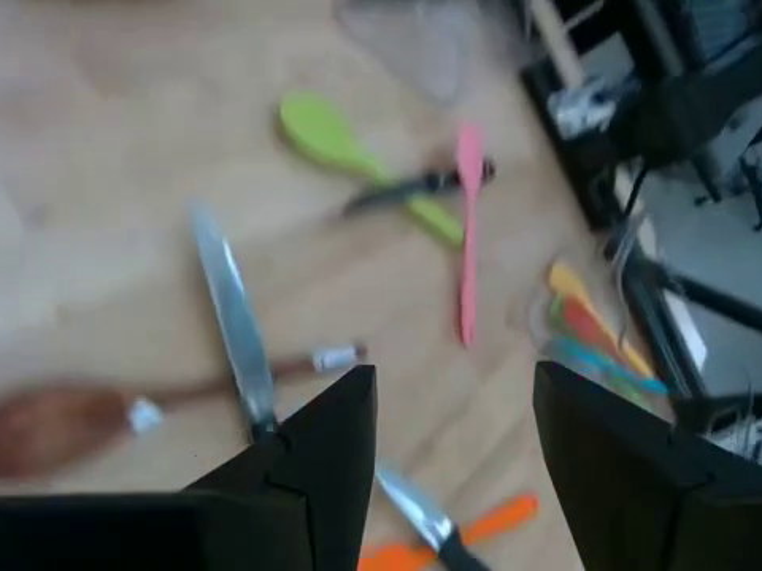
<question>Gripper yanks the green spoon at (316, 129) sideways, camera view: which way does it go, left or right?
(A) right
(B) left</question>
<answer>A</answer>
<question>If a cloth is pulled across the picture starting from the left edge, which gets covered first: the small black-handled knife at (429, 521) or the brown-handled spoon at (53, 422)?
(A) the brown-handled spoon
(B) the small black-handled knife</question>
<answer>A</answer>
<question>Moving your eyes upward from the bottom of the picture, which do you hit first: the brown-handled spoon at (53, 422) or the green spoon at (316, 129)?
(A) the brown-handled spoon
(B) the green spoon</question>
<answer>A</answer>
<question>Suppose the small black-handled knife at (429, 521) leans over sideways onto the brown-handled spoon at (53, 422). Which side of the small black-handled knife at (429, 521) should be propped, left or right, camera's view?
(A) left
(B) right</question>
<answer>A</answer>
<question>Were both items moved onto the same ray from the camera without changing their distances, which would be the occluded one, the small black-handled knife at (429, 521) or the brown-handled spoon at (53, 422)?
(A) the brown-handled spoon
(B) the small black-handled knife</question>
<answer>B</answer>
<question>If the items were listed from top to bottom as they appear in the image, would the brown-handled spoon at (53, 422) come after the green spoon at (316, 129)?
(A) no
(B) yes</question>
<answer>B</answer>
